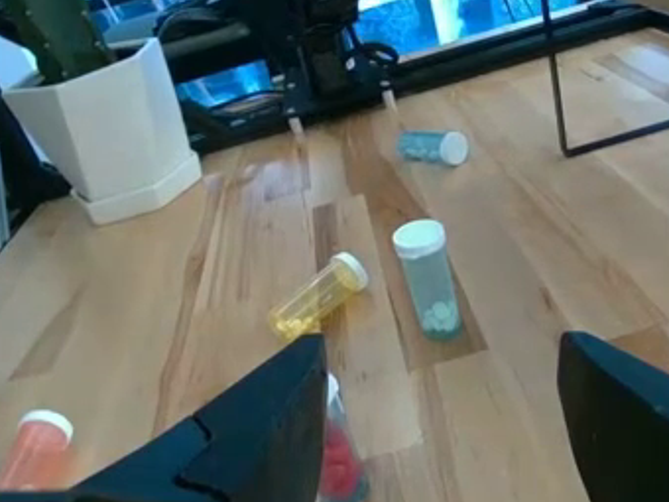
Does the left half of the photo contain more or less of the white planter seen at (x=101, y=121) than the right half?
More.
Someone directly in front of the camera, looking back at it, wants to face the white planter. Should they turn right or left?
Right.
